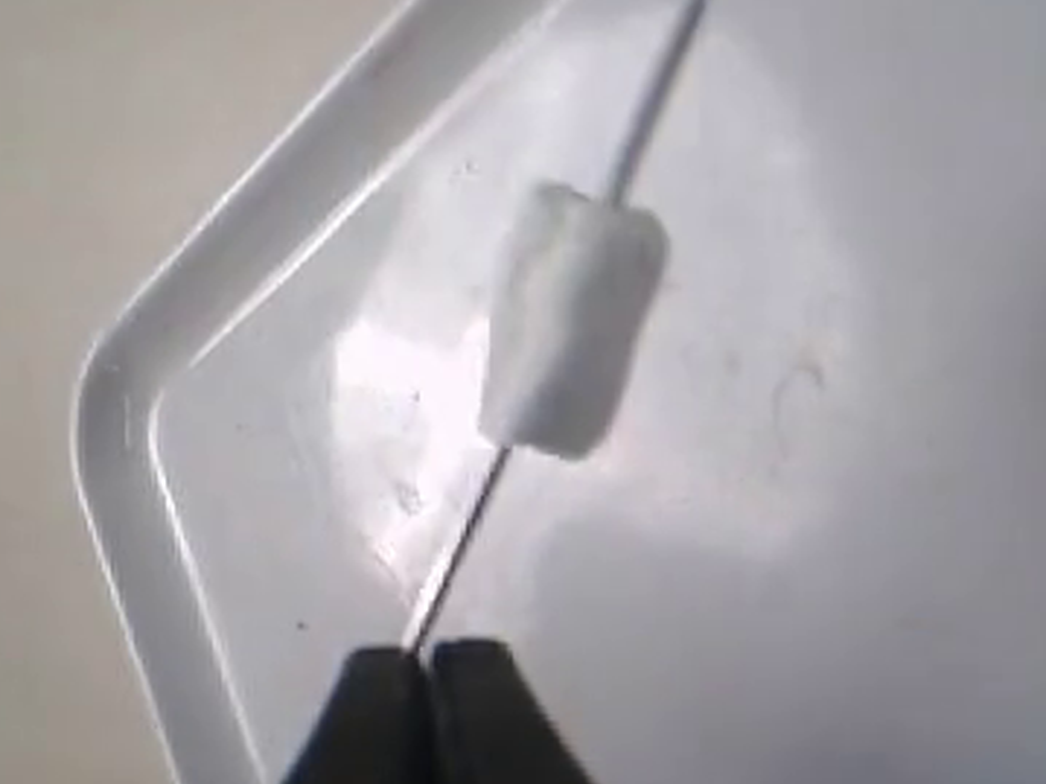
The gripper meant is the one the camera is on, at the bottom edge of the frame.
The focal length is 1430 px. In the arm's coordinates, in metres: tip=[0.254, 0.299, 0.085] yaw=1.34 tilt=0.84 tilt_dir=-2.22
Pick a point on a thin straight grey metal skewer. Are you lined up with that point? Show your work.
Thin straight grey metal skewer: at (657, 97)
Spot straight below the gripper: (947, 605)
Error right in the image ≈ -0.050 m
Error up in the image ≈ 0.072 m
Image right, in the arm's axes = (cos(yaw), sin(yaw)) = (cos(1.34), sin(1.34)) = (0.229, 0.973)
Image up, in the arm's axes = (-sin(yaw), cos(yaw)) = (-0.973, 0.229)
Move = error right × image right + error up × image up = -0.050 × (0.229, 0.973) + 0.072 × (-0.973, 0.229) = (-0.082, -0.032) m
Goal = tip + move = (0.254, 0.299) + (-0.082, -0.032) = (0.172, 0.267) m
Distance to move = √((-0.082)² + (-0.032)²) = 0.088 m
Lined up (within 0.02 m)? 0.088 ≥ 0.02, so no
